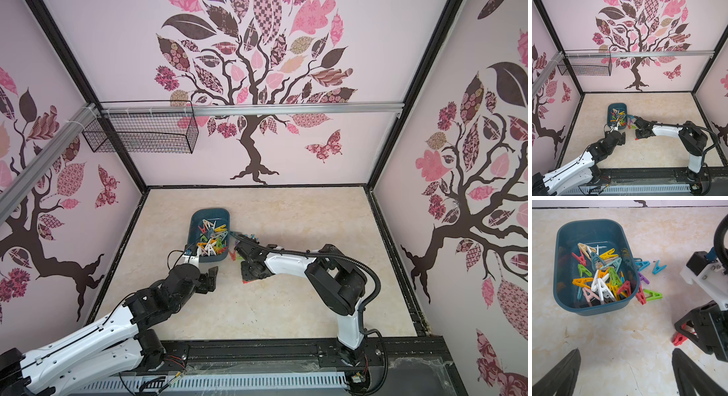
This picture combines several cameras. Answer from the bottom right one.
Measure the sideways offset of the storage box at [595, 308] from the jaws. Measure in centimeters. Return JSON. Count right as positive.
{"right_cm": -4.8}
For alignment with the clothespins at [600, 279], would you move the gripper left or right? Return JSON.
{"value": "left"}
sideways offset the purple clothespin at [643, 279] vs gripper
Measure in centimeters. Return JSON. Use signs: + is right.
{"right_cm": 5.4}
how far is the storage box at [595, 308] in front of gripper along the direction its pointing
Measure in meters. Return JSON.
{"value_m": 0.094}
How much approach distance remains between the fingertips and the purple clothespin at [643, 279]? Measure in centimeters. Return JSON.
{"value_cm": 21.9}
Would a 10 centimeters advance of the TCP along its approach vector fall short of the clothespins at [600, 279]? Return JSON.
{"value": true}
